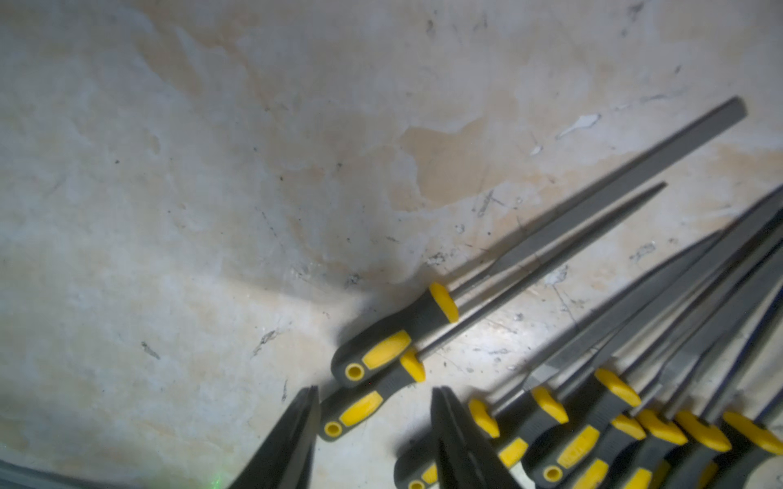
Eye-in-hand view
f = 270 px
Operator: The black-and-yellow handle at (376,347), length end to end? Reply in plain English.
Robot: It comes to about 0.061 m.
